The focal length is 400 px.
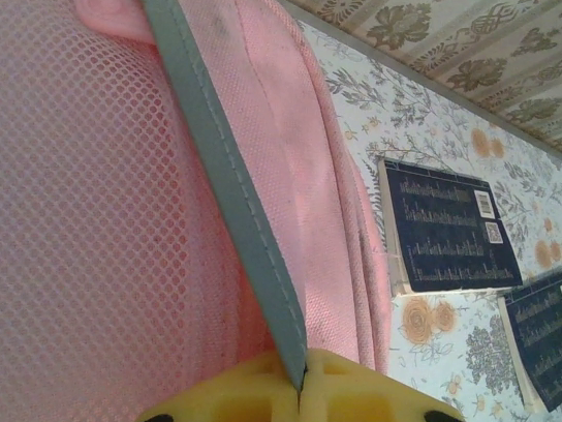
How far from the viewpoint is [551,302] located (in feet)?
1.658

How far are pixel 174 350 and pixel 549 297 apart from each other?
0.554 meters

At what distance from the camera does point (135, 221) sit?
4.27 inches

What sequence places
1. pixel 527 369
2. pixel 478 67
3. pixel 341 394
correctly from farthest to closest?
pixel 478 67 > pixel 527 369 > pixel 341 394

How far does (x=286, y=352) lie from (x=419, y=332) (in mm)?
338

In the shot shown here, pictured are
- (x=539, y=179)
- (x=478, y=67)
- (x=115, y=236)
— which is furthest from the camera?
(x=539, y=179)

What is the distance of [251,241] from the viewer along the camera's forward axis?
8.3 cm

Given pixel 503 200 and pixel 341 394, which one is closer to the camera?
pixel 341 394

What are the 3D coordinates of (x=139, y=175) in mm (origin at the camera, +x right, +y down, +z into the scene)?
(-38, -10, 109)

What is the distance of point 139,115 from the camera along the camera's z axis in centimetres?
11.0

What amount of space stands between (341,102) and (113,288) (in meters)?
0.327

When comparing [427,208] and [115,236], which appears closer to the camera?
[115,236]

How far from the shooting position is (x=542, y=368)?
0.449m

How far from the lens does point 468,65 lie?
491mm

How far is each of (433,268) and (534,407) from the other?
8.43 inches

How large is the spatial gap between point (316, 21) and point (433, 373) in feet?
1.200

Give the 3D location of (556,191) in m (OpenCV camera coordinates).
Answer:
(0.424, -0.030, 0.605)

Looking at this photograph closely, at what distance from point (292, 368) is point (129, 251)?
0.180ft

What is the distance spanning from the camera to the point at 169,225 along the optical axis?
0.361ft

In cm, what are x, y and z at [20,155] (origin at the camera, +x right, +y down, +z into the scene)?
(-6.6, -1.4, 10.2)

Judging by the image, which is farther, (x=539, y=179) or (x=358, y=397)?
(x=539, y=179)

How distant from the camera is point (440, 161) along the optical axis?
0.457 meters

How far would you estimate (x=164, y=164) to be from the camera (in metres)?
0.110
